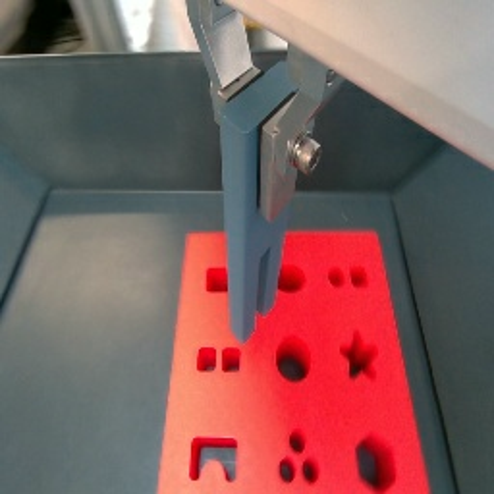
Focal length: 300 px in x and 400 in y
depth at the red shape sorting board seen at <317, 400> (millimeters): 281
